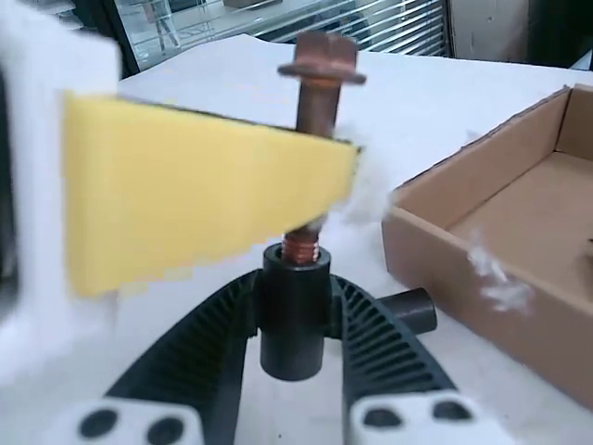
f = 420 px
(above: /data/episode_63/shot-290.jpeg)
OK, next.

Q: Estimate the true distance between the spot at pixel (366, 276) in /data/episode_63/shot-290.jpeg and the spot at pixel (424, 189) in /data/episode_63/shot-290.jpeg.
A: around 5.1 centimetres
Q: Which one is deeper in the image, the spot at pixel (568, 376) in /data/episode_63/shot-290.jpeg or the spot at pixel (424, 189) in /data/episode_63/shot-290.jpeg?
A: the spot at pixel (424, 189) in /data/episode_63/shot-290.jpeg
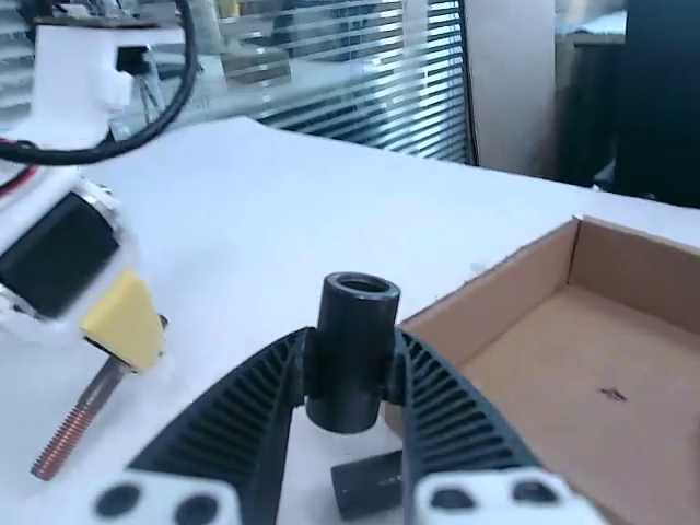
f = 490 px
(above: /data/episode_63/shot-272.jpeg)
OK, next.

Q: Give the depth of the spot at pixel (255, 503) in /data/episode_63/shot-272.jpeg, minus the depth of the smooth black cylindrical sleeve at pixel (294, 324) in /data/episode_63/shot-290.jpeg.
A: -3.4 centimetres
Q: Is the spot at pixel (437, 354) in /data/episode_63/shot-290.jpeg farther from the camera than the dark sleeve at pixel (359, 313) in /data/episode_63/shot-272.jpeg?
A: yep
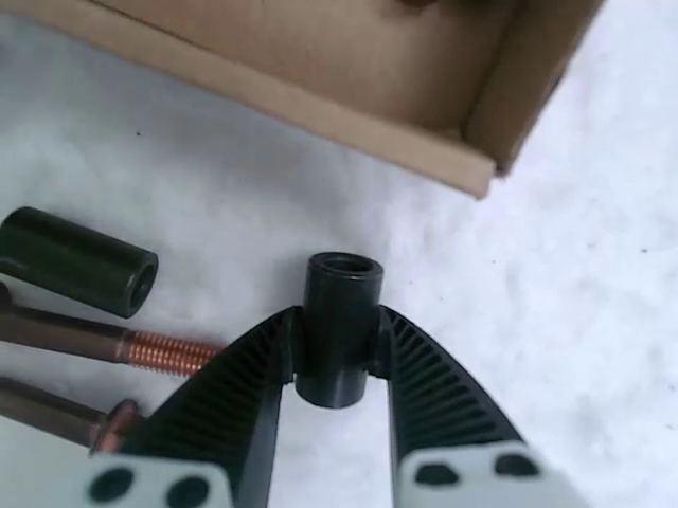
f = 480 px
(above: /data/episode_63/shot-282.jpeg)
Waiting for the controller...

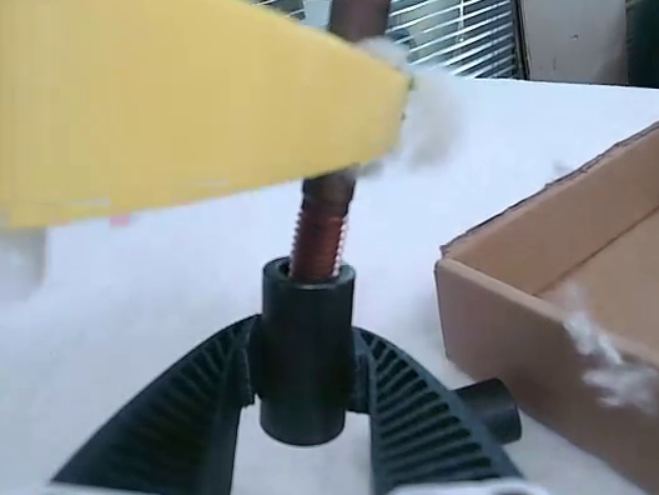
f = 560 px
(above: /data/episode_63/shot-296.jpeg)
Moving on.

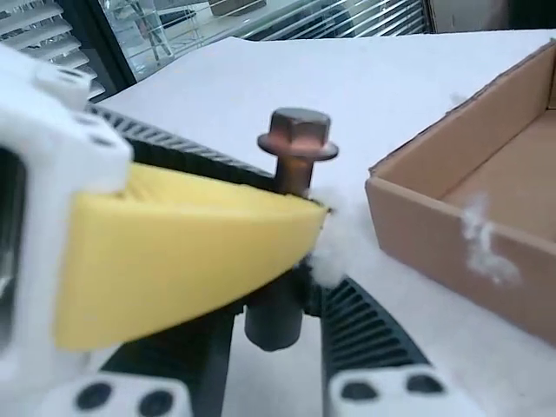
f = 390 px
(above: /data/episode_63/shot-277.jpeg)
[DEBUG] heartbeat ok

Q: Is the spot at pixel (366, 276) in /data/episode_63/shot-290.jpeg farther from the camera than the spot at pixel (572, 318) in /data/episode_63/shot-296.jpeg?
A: yep
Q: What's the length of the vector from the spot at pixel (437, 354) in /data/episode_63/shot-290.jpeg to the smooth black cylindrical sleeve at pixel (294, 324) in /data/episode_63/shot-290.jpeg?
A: around 8.3 centimetres
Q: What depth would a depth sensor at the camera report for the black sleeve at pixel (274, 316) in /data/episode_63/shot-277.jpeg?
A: around 11.6 centimetres
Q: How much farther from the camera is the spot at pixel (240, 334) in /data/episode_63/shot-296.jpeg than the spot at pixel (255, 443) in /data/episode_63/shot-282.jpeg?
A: 3.0 centimetres
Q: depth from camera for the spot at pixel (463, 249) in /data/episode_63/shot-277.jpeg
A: around 13.8 centimetres
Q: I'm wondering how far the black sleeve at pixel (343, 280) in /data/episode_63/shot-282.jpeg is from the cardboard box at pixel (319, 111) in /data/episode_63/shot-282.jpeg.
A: around 4.7 centimetres
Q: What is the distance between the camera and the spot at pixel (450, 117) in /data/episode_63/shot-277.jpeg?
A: around 19.3 centimetres
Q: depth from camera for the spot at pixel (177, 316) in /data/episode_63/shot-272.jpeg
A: around 28.0 centimetres
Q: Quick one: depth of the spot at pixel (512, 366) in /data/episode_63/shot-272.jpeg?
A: around 22.8 centimetres
